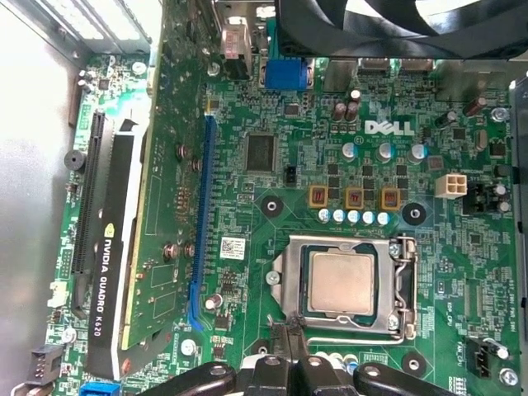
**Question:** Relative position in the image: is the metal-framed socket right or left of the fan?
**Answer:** left

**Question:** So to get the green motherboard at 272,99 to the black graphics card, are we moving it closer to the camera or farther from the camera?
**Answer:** closer

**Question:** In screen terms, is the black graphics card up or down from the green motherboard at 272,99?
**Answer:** down

